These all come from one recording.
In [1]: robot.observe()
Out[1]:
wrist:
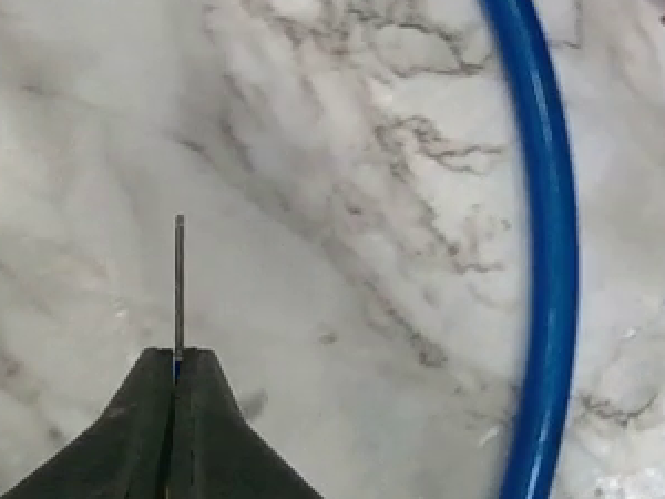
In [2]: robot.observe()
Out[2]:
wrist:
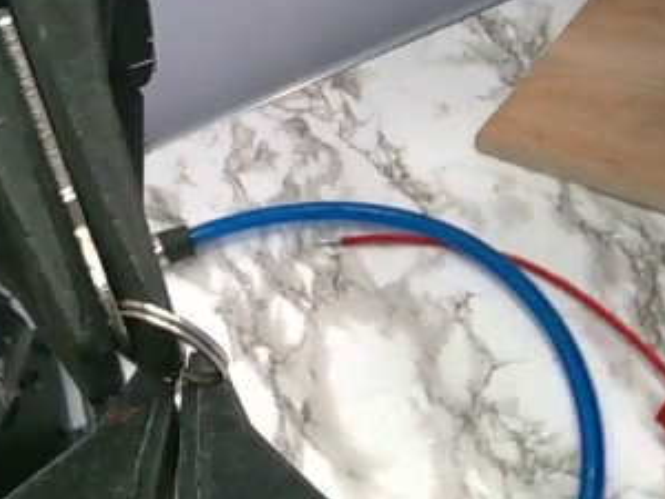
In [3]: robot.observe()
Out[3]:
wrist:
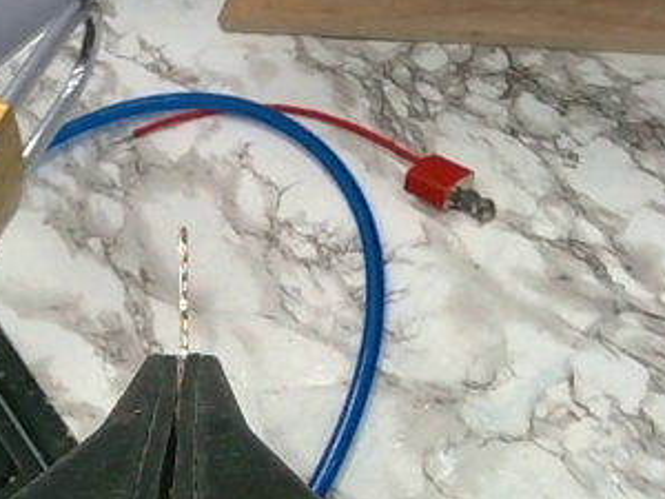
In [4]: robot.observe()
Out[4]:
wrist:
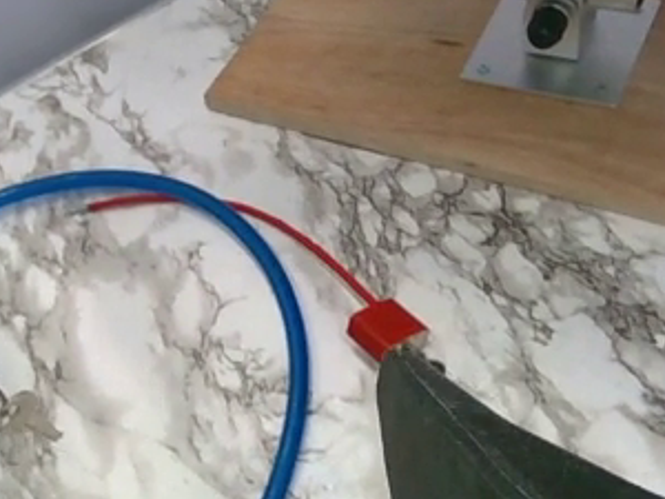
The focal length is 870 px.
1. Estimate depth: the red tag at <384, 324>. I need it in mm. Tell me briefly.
That's 485 millimeters.
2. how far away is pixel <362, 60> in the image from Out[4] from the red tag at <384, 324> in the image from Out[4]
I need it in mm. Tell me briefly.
~222 millimeters
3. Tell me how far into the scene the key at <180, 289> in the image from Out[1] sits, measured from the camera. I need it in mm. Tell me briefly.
Close to 246 millimeters.
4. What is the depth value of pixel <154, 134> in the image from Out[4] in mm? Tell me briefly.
Pixel <154, 134> in the image from Out[4] sits about 638 millimeters away.
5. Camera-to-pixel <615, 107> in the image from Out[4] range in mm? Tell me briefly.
It's roughly 558 millimeters from the lens.
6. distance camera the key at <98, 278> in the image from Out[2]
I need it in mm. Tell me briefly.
113 millimeters or so.
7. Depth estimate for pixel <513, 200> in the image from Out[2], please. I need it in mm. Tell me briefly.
Close to 585 millimeters.
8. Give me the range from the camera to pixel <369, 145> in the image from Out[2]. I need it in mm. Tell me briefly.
647 millimeters.
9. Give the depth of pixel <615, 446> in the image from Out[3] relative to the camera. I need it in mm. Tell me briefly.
478 millimeters or so.
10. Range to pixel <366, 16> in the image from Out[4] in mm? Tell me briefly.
Around 650 millimeters.
